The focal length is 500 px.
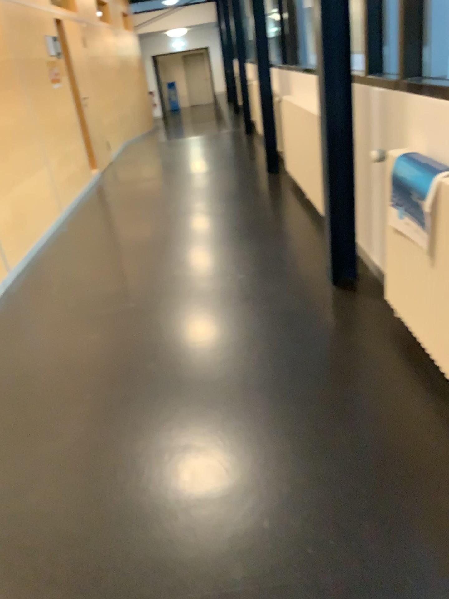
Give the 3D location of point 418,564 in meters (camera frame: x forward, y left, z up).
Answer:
(1.40, -0.54, -0.75)

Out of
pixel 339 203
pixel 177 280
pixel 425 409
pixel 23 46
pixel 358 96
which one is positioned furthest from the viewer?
pixel 23 46

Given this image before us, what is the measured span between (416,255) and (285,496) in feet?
3.75

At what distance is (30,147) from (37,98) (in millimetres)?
598

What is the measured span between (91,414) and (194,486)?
678 millimetres

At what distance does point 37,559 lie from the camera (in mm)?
1585

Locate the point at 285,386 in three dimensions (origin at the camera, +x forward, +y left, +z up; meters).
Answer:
(2.22, -0.27, -0.41)

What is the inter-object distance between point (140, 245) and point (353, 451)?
2854mm

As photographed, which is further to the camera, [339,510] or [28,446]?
[28,446]

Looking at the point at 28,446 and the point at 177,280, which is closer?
the point at 28,446

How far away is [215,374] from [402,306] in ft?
3.15

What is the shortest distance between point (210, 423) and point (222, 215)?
2876 millimetres

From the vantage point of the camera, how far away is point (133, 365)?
8.34 feet

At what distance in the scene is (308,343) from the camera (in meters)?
2.50

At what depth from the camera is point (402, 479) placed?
5.48 feet

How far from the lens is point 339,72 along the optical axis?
2533 millimetres

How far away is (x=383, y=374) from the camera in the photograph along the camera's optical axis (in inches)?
86.2

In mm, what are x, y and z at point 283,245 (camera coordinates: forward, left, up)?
(3740, -443, 352)

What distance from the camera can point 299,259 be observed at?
11.3ft

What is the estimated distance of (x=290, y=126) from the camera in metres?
4.75

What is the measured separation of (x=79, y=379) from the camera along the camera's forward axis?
2494 millimetres

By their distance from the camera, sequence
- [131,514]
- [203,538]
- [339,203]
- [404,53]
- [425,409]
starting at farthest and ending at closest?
[339,203], [404,53], [425,409], [131,514], [203,538]

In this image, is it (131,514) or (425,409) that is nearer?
(131,514)
